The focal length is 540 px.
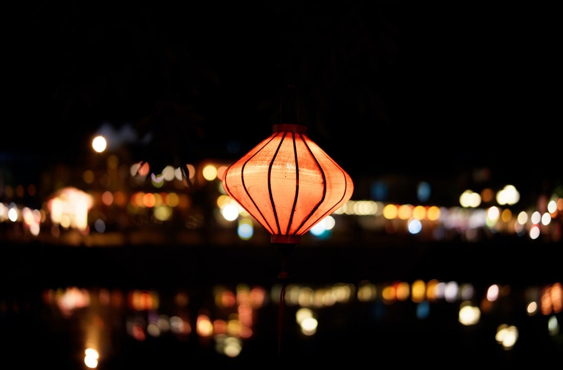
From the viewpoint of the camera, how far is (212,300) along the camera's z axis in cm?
1148

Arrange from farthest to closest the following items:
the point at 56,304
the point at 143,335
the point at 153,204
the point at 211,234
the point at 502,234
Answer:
the point at 153,204
the point at 502,234
the point at 211,234
the point at 56,304
the point at 143,335

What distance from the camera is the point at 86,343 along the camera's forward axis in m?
7.31

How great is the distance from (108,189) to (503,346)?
77.7 ft

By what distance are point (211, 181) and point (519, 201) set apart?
15613 millimetres

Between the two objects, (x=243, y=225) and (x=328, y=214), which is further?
(x=243, y=225)

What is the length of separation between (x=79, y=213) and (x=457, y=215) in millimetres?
21435

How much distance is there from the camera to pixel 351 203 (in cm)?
3128

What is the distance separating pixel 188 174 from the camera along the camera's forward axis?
3033mm

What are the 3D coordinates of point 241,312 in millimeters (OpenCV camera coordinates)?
(-741, 2356, 9984)

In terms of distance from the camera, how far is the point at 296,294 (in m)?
12.6

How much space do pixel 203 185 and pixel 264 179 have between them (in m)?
26.2

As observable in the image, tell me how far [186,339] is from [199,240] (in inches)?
332

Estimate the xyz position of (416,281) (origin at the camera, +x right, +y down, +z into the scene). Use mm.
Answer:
(4005, 2854, 16016)

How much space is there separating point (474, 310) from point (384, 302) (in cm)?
183

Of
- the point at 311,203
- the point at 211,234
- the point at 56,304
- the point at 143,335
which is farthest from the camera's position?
the point at 211,234

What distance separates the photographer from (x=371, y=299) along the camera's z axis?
39.6ft

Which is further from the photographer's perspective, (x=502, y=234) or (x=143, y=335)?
(x=502, y=234)

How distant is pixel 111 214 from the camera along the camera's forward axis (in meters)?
26.5

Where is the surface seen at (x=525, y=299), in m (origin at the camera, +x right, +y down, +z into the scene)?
(5.66, 2.65, 12.52)

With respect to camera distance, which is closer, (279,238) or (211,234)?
(279,238)

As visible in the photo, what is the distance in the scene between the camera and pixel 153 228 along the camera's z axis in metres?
17.2

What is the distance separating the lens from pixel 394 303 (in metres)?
11.4
